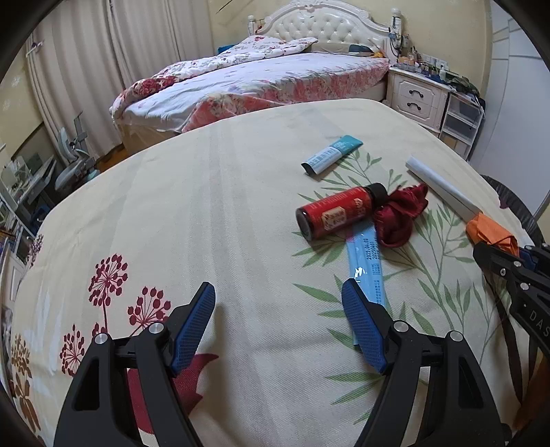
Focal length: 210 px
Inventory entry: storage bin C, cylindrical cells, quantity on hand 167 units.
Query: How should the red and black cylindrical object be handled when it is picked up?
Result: It should be gripped gently across its curved sides and kept steady so that it does not roll away.
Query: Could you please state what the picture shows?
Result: The picture shows black gripper fingers above a table with a patterned covering and several small objects on it, in a room with a bed.
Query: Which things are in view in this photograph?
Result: In view are a red and black cylinder, a dark red crumpled item, an orange crumpled item, several pale or bluish stick-like objects, black gripper fingers, a patterned tablecloth, a bed and a nightstand.
Query: Can you tell how much farther the camera is from the red cloth seen at (400, 213) than from the surface at (312, 373) in millimeters? Digits only.
Result: 20
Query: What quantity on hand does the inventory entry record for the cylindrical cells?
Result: 167 units
Query: Relative to the camera, is the surface at (106, 309) nearer than the surface at (321, 85)?
Result: yes
